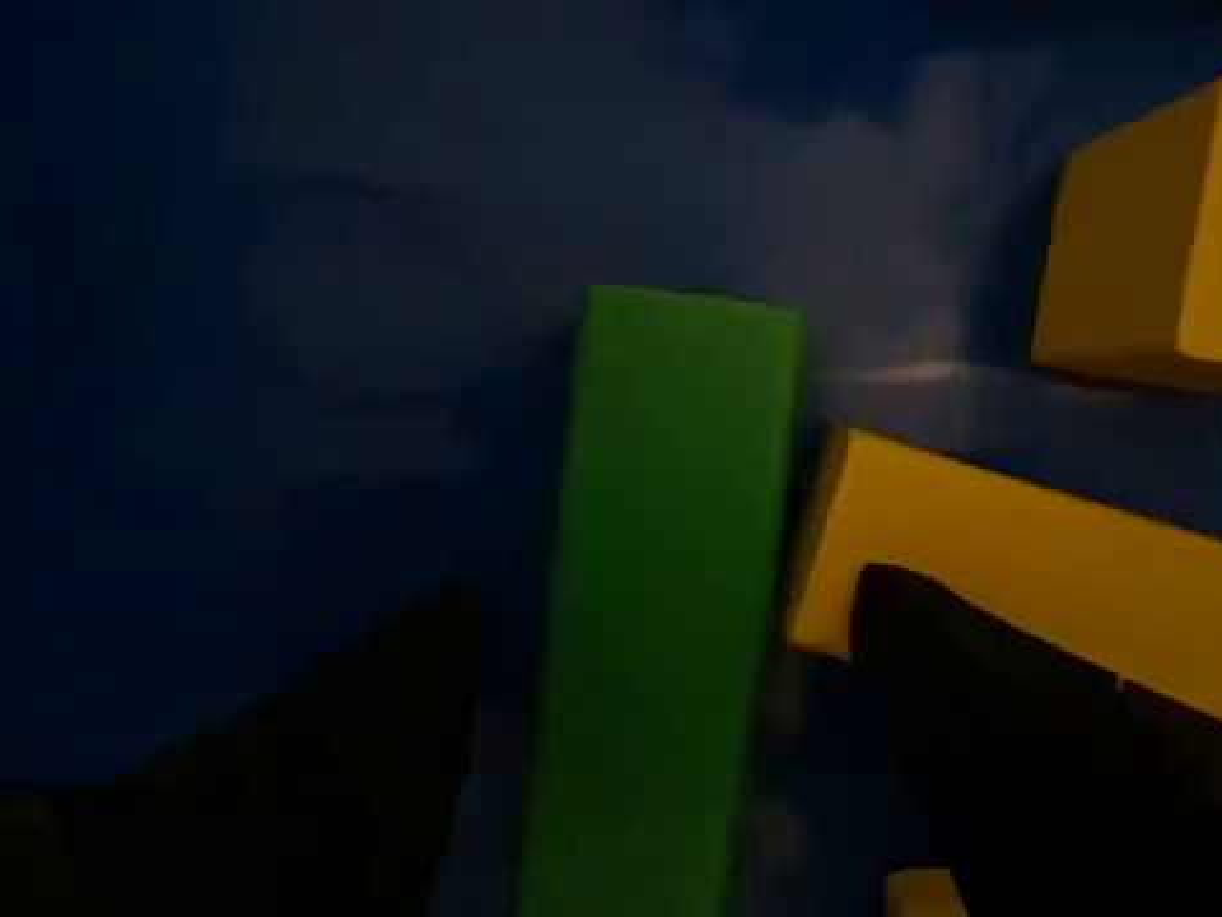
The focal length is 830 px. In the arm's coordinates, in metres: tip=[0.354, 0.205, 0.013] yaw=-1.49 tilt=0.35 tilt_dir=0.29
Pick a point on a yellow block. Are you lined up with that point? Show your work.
Yellow block: pixel (1167, 602)
Going straight down, the gripper lands at: (685, 608)
Error right in the picture ≈ 0.059 m
Error up in the picture ≈ 0.002 m
Picture right, in the arm's axes = (cos(yaw), sin(yaw)) = (cos(-1.49), sin(-1.49)) = (0.081, -0.997)
Picture up, in the arm's axes = (-sin(yaw), cos(yaw)) = (0.997, 0.081)
Move = error right × picture right + error up × picture up = 0.059 × (0.081, -0.997) + 0.002 × (0.997, 0.081) = (0.007, -0.059) m
New position = tip + move = (0.354, 0.205) + (0.007, -0.059) = (0.361, 0.146) m
Length of the move = √(0.007² + (-0.059)²) = 0.059 m
Lined up (within 0.02 m)? 0.059 ≥ 0.02, so no
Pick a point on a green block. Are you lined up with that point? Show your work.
Green block: pixel (691, 357)
Going straight down, the gripper lands at: (685, 608)
Error right in the picture ≈ 0.001 m
Error up in the picture ≈ 0.032 m
Picture right, in the arm's axes = (cos(yaw), sin(yaw)) = (cos(-1.49), sin(-1.49)) = (0.081, -0.997)
Picture up, in the arm's axes = (-sin(yaw), cos(yaw)) = (0.997, 0.081)
Move = error right × picture right + error up × picture up = 0.001 × (0.081, -0.997) + 0.032 × (0.997, 0.081) = (0.032, 0.002) m
New position = tip + move = (0.354, 0.205) + (0.032, 0.002) = (0.386, 0.207) m
Length of the move = √(0.032² + 0.002²) = 0.032 m
Lined up (within 0.02 m)? 0.032 ≥ 0.02, so no
